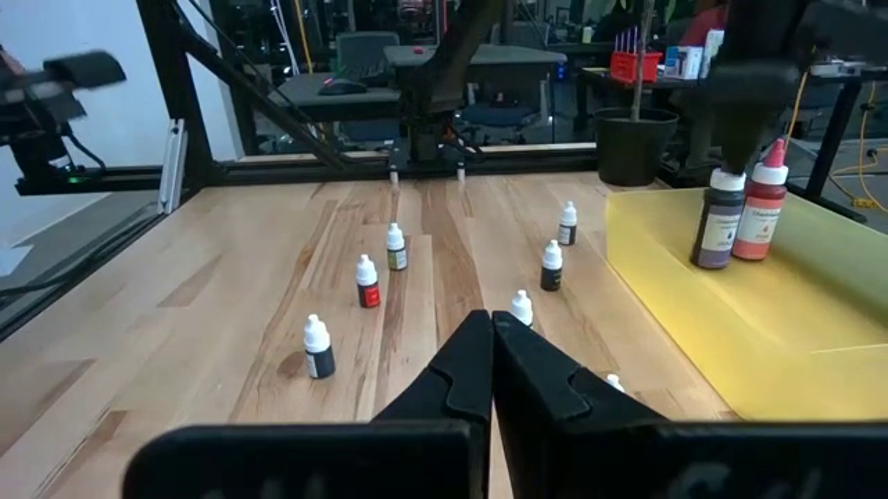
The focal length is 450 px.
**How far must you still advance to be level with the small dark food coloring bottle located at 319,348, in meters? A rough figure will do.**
Roughly 0.18 m ahead of the tips.

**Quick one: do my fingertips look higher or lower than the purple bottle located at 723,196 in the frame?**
In the frame, the fingertips appear lower than the purple bottle located at 723,196.

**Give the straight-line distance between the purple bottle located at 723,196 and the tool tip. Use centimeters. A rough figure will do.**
roughly 40 cm

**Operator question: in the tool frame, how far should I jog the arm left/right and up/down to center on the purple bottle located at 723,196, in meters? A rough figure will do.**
Aligning the claw with the purple bottle located at 723,196 in gripper coordinates takes 0.25 m right and 0.04 m down.

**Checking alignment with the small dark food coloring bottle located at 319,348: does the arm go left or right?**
It's left for the small dark food coloring bottle located at 319,348.

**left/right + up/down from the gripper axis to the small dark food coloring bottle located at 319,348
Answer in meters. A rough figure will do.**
The alignment correction needed for the small dark food coloring bottle located at 319,348 in the end effector's frame is 0.10 m left and 0.12 m down.

